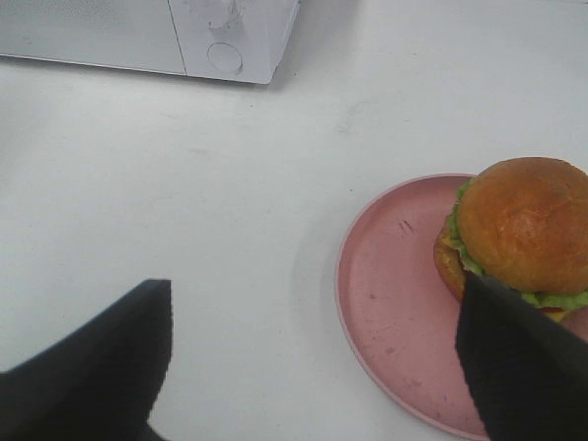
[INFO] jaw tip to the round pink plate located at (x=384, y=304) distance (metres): 0.260
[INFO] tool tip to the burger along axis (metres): 0.158
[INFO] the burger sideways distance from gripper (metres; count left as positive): -0.134
